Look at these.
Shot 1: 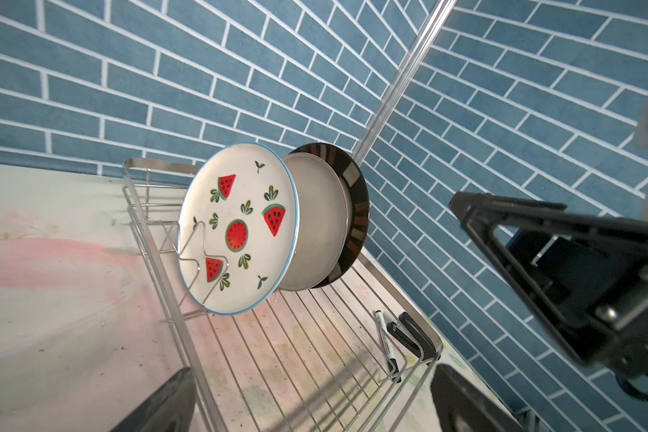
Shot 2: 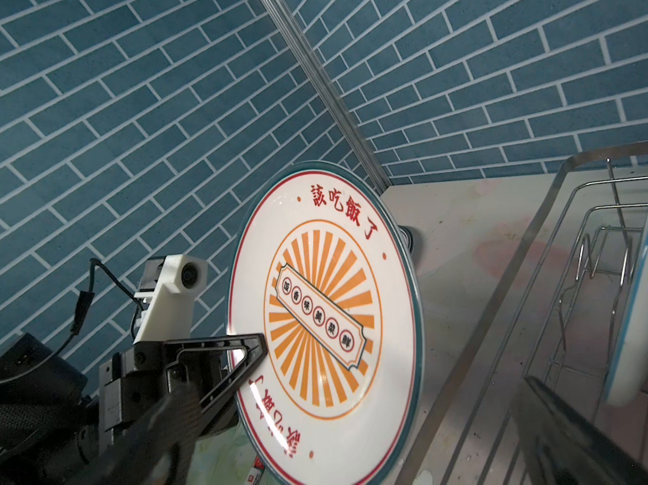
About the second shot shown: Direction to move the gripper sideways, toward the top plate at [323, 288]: left.
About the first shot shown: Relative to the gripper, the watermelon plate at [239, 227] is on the left.
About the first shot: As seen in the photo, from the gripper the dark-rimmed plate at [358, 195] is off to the right.
